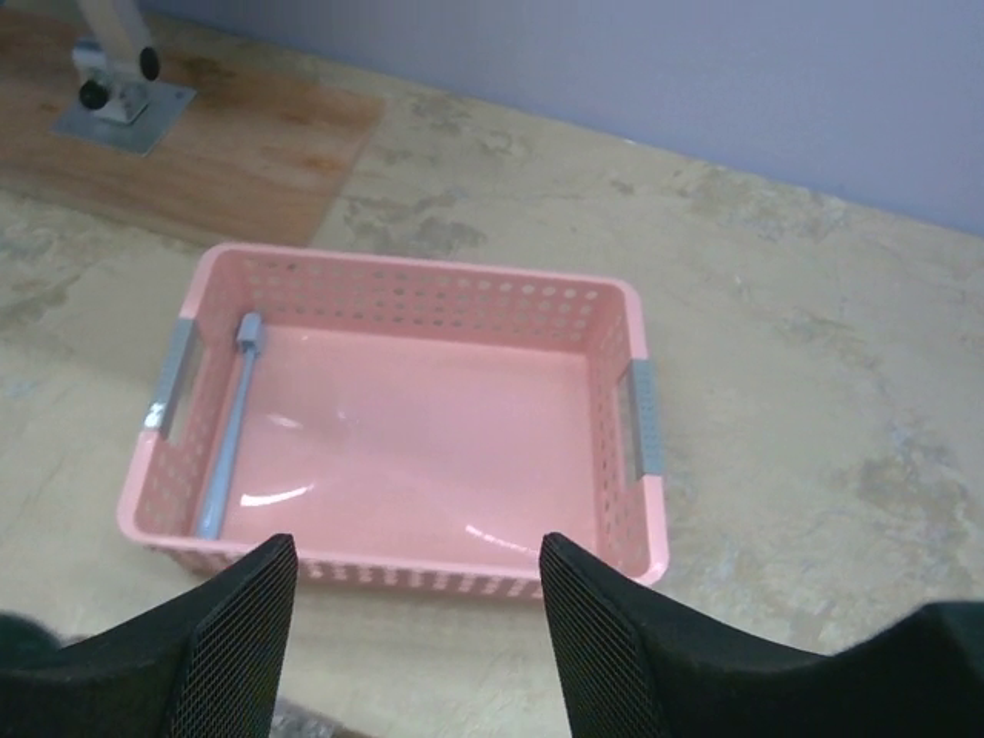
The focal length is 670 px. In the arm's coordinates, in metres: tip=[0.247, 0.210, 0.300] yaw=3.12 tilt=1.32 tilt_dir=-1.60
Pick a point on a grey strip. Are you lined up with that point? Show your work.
Grey strip: pixel (646, 437)
Spot straight below the gripper: (410, 713)
Error right in the image ~ 0.137 m
Error up in the image ~ 0.135 m
Image right, in the arm's axes = (cos(yaw), sin(yaw)) = (cos(3.12), sin(3.12)) = (-1.000, 0.022)
Image up, in the arm's axes = (-sin(yaw), cos(yaw)) = (-0.022, -1.000)
Move = error right * image right + error up * image up = 0.137 * (-1.000, 0.022) + 0.135 * (-0.022, -1.000) = (-0.140, -0.132) m
Goal = tip + move = (0.247, 0.210) + (-0.140, -0.132) = (0.107, 0.078) m
Distance to move = sqrt((-0.140)**2 + (-0.132)**2) = 0.192 m
Lined up (within 0.02 m)? 0.192 >= 0.02, so no
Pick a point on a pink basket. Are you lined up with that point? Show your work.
Pink basket: pixel (452, 429)
Spot straight below the gripper: (410, 713)
Error right in the image ~ 0.029 m
Error up in the image ~ 0.184 m
Image right, in the arm's axes = (cos(yaw), sin(yaw)) = (cos(3.12), sin(3.12)) = (-1.000, 0.022)
Image up, in the arm's axes = (-sin(yaw), cos(yaw)) = (-0.022, -1.000)
Move = error right * image right + error up * image up = 0.029 * (-1.000, 0.022) + 0.184 * (-0.022, -1.000) = (-0.033, -0.183) m
Goal = tip + move = (0.247, 0.210) + (-0.033, -0.183) = (0.214, 0.027) m
Distance to move = sqrt((-0.033)**2 + (-0.183)**2) = 0.186 m
Lined up (within 0.02 m)? 0.186 >= 0.02, so no
